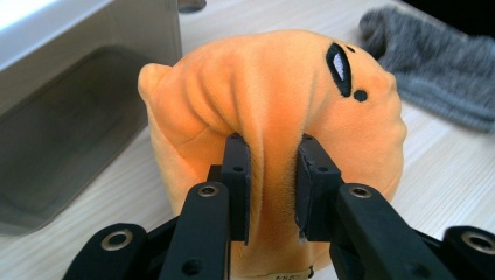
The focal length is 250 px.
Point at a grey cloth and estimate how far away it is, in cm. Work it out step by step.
Location: (439, 61)
Edges: (418, 105), (443, 26)
Size in the image = sqrt((443 - 418)^2 + (105 - 26)^2) = 83 px
True size ≈ 8.3 cm
Distance = focal length * true size / size in the image = 250 * 8.3 / 83 = 25.0 cm
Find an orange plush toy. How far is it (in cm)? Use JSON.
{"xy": [272, 86], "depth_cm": 9.2}
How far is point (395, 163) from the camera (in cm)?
10.6
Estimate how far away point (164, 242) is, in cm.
6.5
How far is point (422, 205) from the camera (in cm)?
20.2
